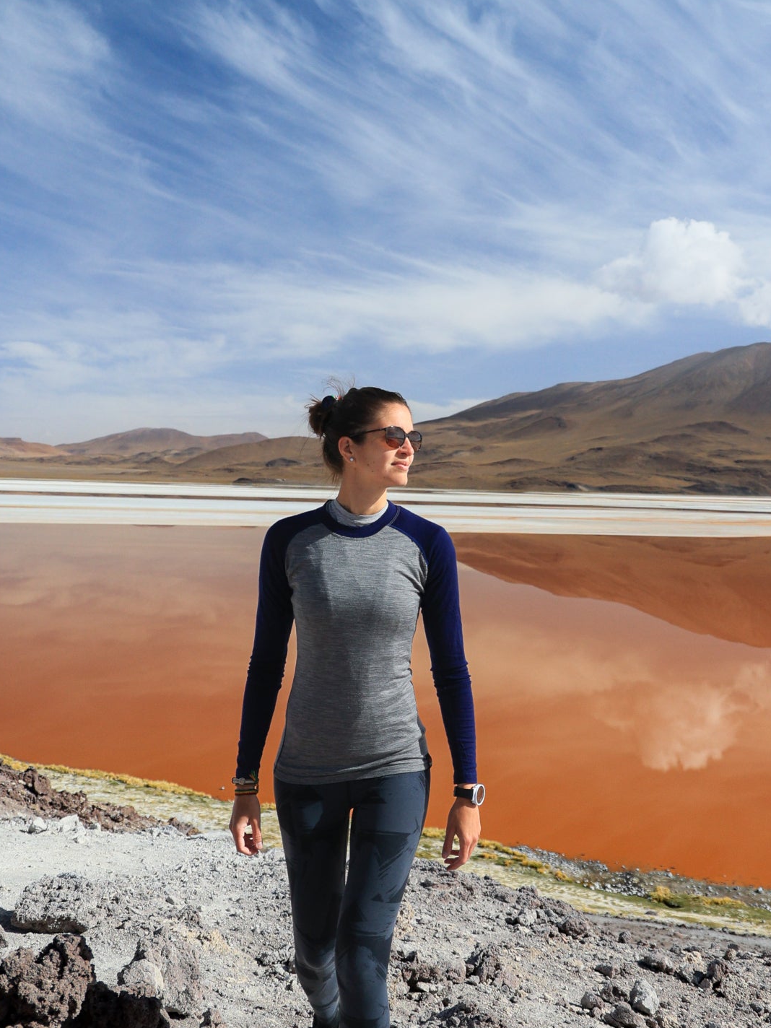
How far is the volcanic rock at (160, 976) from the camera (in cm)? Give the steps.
Endpoints: (126, 965), (199, 1009)
Physical span ≈ 28.8 cm
Apparent span = √((199 - 126)² + (1009 - 965)²) = 85 px
Focal length ≈ 940 px
Depth = focal length · physical span / apparent span = 940 · 28.8 / 85 = 318.5 cm
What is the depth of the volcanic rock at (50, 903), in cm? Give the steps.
Endpoints: (16, 902), (100, 902)
Physical span ≈ 32.1 cm
Apparent span = 100 - 16 = 84 px
Depth = focal length · physical span / apparent span = 940 · 32.1 / 84 = 359.2 cm
